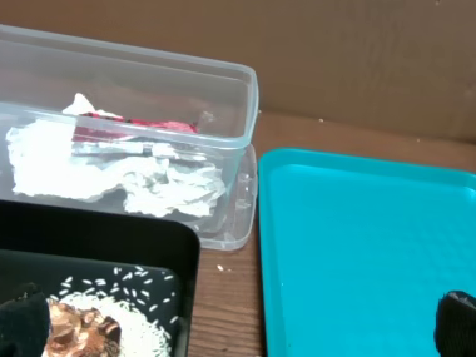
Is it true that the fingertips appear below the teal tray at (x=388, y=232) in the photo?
yes
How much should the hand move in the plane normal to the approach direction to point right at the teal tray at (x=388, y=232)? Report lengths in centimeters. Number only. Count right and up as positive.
14.3, -16.5
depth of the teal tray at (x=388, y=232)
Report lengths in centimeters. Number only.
40.1
